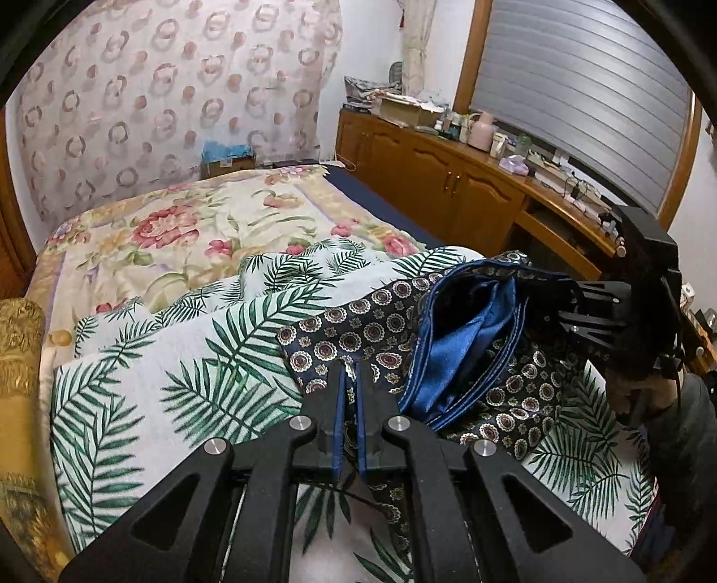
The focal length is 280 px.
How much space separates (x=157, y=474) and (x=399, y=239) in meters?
0.85

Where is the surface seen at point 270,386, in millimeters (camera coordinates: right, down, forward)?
(-58, 60, 186)

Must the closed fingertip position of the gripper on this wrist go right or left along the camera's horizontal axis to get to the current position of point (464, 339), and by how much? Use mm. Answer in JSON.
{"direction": "right", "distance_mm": 65}

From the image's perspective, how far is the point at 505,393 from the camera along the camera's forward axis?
0.15 m

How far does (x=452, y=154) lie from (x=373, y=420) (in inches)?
57.48

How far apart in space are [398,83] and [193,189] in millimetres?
1675

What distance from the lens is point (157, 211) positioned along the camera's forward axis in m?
0.83

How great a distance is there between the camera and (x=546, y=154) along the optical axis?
3.688ft

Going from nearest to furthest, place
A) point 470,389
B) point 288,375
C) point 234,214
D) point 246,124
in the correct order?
point 470,389
point 288,375
point 234,214
point 246,124

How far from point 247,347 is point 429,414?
0.471 ft

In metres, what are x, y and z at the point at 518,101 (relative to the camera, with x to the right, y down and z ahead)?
(0.987, -1.181, 1.087)

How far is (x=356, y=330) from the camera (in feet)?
0.66

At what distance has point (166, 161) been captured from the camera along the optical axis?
130.4cm

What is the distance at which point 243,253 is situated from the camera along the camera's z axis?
28.19 inches

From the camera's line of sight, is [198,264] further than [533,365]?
Yes

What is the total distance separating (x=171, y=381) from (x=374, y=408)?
0.17 m

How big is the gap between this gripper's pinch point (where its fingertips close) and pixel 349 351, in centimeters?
6.4

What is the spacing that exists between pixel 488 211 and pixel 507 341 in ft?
4.08

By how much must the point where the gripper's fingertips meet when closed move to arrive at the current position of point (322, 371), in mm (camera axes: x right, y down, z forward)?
(-20, 13, 54)

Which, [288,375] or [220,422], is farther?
[288,375]

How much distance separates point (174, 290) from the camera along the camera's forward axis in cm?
57.0

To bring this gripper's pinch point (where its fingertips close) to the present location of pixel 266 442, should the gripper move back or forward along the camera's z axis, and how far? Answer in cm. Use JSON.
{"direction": "back", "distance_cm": 6.3}

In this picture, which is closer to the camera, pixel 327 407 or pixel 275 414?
pixel 327 407

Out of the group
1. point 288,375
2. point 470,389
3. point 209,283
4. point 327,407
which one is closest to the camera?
point 327,407

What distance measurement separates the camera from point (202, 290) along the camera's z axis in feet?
1.86

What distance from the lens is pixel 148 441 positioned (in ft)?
0.46

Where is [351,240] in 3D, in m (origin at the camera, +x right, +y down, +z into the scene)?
(0.000, -0.187, 0.828)
